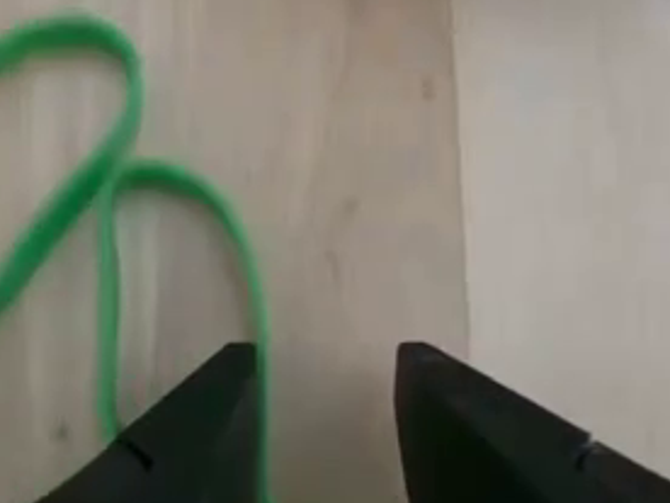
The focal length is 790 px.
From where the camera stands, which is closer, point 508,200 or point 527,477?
point 527,477

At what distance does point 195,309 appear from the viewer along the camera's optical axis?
0.116 m

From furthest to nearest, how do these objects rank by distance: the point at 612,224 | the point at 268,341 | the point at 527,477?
the point at 612,224, the point at 268,341, the point at 527,477

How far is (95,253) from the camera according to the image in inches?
4.50

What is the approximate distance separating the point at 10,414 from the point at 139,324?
22mm

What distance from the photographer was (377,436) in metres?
0.118

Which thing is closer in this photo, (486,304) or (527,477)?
(527,477)

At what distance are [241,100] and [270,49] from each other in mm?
11

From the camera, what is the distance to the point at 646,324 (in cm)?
13.4

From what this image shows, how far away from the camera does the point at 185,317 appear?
4.54 inches

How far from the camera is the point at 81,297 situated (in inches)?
4.40

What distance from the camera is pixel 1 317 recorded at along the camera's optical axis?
0.355 ft

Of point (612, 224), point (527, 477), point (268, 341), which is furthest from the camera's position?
point (612, 224)

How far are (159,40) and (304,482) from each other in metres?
0.073

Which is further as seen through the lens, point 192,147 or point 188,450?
point 192,147

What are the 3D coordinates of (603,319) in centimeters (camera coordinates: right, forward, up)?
(4.3, 13.3, -1.1)

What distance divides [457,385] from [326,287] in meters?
0.035

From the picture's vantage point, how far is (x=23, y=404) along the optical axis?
0.347 feet

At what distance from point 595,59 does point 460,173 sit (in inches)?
1.45

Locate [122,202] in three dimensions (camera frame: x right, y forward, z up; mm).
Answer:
(-33, 118, 7)

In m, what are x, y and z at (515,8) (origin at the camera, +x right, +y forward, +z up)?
(0.032, 0.146, 0.044)

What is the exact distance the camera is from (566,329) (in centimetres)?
13.0

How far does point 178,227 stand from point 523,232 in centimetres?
5.6
